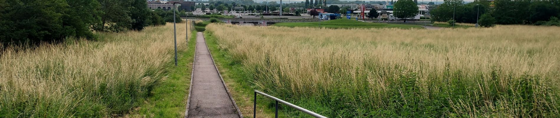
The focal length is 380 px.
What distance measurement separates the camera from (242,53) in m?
18.8

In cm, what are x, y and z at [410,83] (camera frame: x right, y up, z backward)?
(270, -51, -796)

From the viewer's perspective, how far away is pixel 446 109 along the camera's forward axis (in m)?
6.86

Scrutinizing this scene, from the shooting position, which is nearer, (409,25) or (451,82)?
(451,82)

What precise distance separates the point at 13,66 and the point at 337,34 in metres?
34.0

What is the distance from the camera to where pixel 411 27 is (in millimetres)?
69500

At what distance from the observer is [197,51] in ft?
91.3

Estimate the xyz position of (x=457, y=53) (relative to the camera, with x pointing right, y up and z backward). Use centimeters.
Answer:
(555, 16, -1198)

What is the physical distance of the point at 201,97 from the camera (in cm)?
1098

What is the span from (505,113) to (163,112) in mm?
7108

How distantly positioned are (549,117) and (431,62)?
4.06m

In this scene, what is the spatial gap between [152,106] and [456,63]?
783 cm

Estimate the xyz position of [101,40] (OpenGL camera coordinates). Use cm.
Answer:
(-1178, 121, -2531)

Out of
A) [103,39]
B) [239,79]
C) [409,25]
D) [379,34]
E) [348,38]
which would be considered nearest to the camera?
[239,79]

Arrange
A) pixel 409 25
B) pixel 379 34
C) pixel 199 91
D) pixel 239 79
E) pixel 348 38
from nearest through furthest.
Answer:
pixel 199 91, pixel 239 79, pixel 348 38, pixel 379 34, pixel 409 25

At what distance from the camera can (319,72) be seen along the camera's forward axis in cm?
998

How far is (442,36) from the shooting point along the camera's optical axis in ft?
122

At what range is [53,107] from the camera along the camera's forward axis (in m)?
7.15

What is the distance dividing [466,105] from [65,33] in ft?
70.2

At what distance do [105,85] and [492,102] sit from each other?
833 centimetres

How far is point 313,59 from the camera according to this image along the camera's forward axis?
11.8 meters

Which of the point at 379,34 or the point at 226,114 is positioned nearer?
the point at 226,114

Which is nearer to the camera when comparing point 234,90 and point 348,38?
point 234,90
